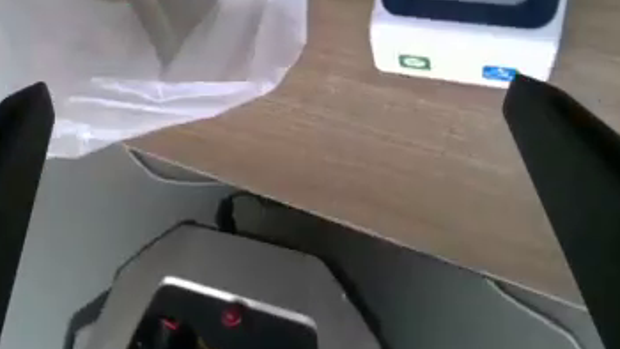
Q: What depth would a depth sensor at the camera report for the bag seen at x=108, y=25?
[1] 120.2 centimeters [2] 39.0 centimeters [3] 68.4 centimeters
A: [2]
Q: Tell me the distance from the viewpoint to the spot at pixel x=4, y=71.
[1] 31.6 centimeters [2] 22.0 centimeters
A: [1]
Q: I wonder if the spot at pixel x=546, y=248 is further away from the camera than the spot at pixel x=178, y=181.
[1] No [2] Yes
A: [1]
